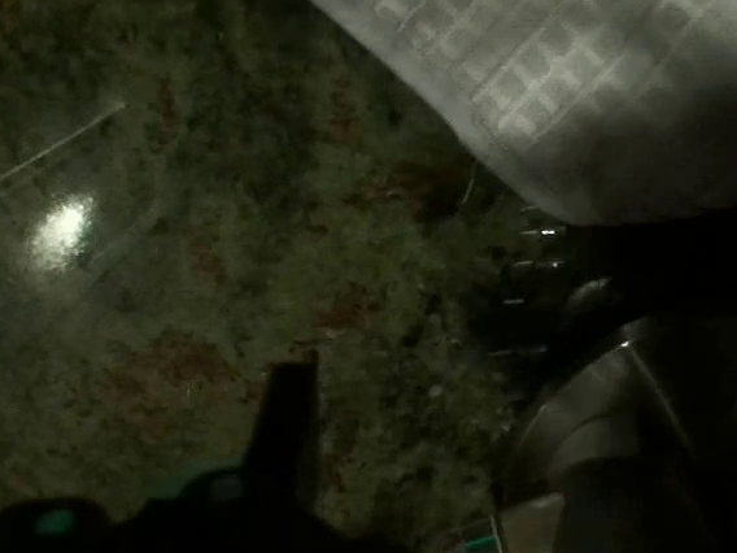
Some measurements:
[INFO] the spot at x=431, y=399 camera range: 42.6 cm
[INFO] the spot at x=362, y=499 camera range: 45.5 cm
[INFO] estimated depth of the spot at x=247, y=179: 40.0 cm
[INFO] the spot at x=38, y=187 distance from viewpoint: 42.0 cm
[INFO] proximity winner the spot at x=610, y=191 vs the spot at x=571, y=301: The spot at x=610, y=191
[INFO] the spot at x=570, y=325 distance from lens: 40.0 cm
